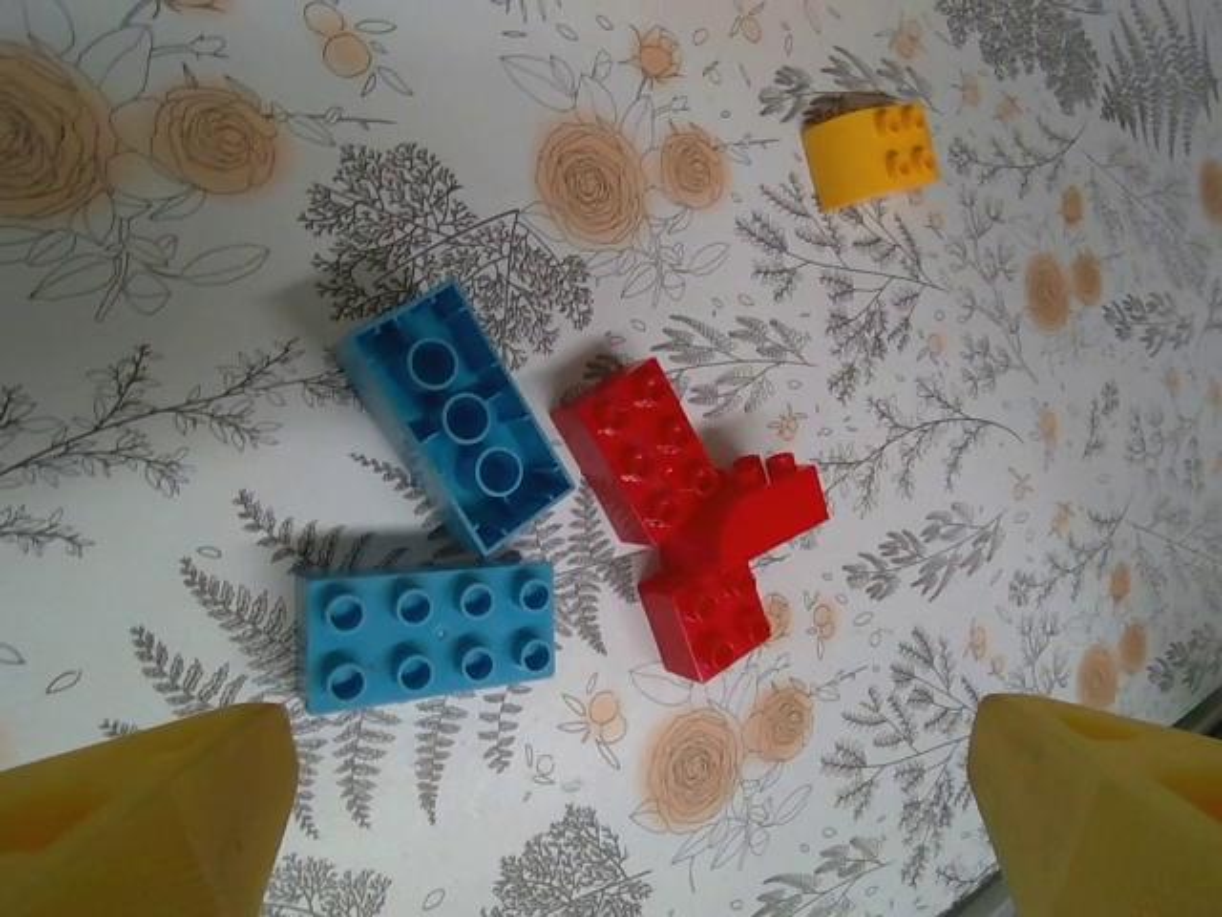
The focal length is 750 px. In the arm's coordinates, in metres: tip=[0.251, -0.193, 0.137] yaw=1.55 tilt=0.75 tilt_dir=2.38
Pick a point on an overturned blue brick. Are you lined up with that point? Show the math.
Overturned blue brick: at (461, 419)
Where the gripper would land if lowered vertically: (404, 630)
Offset right in the picture ≈ 0.015 m
Offset up in the picture ≈ 0.052 m
Picture right, in the arm's axes = (cos(yaw), sin(yaw)) = (cos(1.55), sin(1.55)) = (0.021, 1.000)
Picture up, in the arm's axes = (-sin(yaw), cos(yaw)) = (-1.000, 0.021)
Move = offset right × picture right + offset up × picture up = 0.015 × (0.021, 1.000) + 0.052 × (-1.000, 0.021) = (-0.052, 0.016) m
Target = tip + move = (0.251, -0.193) + (-0.052, 0.016) = (0.199, -0.177) m
Length of the move = √((-0.052)² + 0.016²) = 0.054 m
Lined up (within 0.02 m)? 0.054 ≥ 0.02, so no
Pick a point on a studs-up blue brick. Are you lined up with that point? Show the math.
Studs-up blue brick: at (430, 637)
Where the gripper would land if lowered vertically: (404, 630)
Offset right in the picture ≈ 0.007 m
Offset up in the picture ≈ -0.003 m
Picture right, in the arm's axes = (cos(yaw), sin(yaw)) = (cos(1.55), sin(1.55)) = (0.021, 1.000)
Picture up, in the arm's axes = (-sin(yaw), cos(yaw)) = (-1.000, 0.021)
Move = offset right × picture right + offset up × picture up = 0.007 × (0.021, 1.000) + (-0.003) × (-1.000, 0.021) = (0.003, 0.007) m
Target = tip + move = (0.251, -0.193) + (0.003, 0.007) = (0.254, -0.186) m
Length of the move = √(0.003² + 0.007²) = 0.008 m
Lined up (within 0.02 m)? 0.008 < 0.02, so yes
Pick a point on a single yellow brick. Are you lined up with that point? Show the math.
Single yellow brick: at (869, 155)
Where the gripper would land if lowered vertically: (404, 630)
Offset right in the picture ≈ 0.171 m
Offset up in the picture ≈ 0.161 m
Picture right, in the arm's axes = (cos(yaw), sin(yaw)) = (cos(1.55), sin(1.55)) = (0.021, 1.000)
Picture up, in the arm's axes = (-sin(yaw), cos(yaw)) = (-1.000, 0.021)
Move = offset right × picture right + offset up × picture up = 0.171 × (0.021, 1.000) + 0.161 × (-1.000, 0.021) = (-0.157, 0.174) m
Target = tip + move = (0.251, -0.193) + (-0.157, 0.174) = (0.094, -0.019) m
Length of the move = √((-0.157)² + 0.174²) = 0.234 m
Lined up (within 0.02 m)? 0.234 ≥ 0.02, so no
